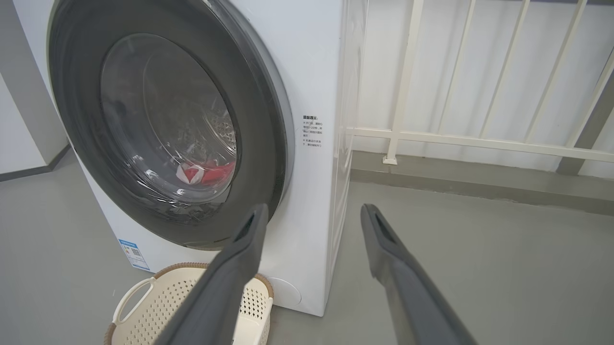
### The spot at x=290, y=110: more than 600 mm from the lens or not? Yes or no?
no

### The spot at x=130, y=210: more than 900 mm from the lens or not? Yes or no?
no

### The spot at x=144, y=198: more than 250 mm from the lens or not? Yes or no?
yes

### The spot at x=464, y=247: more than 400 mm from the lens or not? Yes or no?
yes

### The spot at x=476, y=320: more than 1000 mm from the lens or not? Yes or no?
no

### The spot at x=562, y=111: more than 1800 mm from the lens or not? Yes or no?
no

